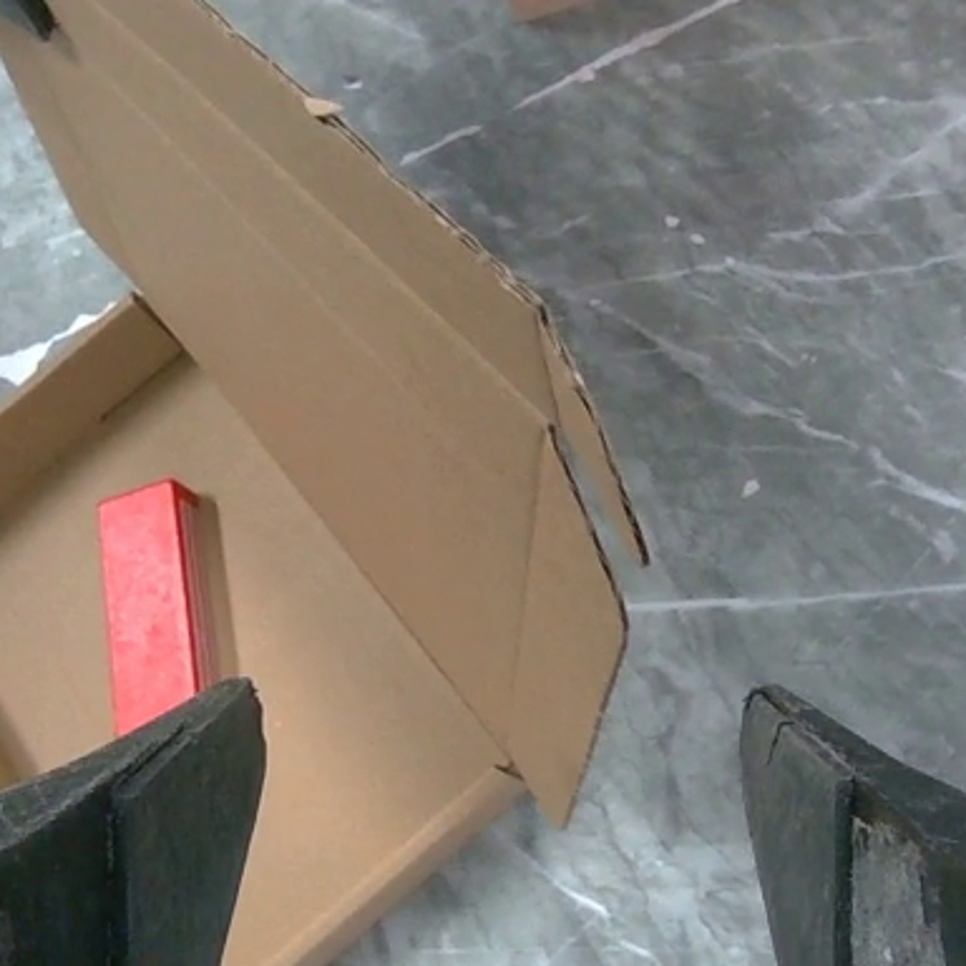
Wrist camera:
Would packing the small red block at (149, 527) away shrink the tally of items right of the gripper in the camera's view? No.
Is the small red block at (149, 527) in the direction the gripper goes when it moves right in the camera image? No.
